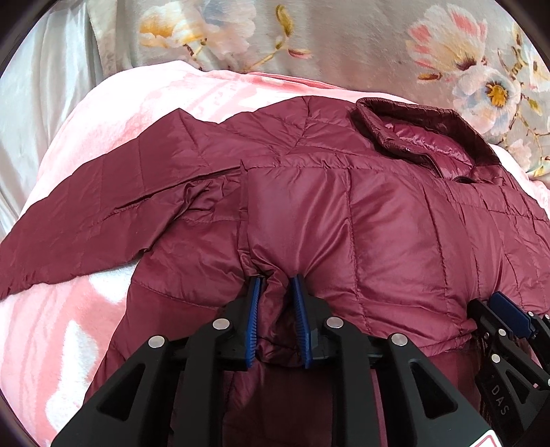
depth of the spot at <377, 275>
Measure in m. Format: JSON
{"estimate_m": 0.111}
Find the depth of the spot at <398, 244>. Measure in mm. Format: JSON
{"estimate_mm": 118}
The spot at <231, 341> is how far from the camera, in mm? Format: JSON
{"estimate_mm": 71}
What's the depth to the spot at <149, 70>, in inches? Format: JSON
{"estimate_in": 11.3}
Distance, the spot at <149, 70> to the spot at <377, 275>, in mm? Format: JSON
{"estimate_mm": 515}
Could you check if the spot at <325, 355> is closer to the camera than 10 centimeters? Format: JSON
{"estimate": true}
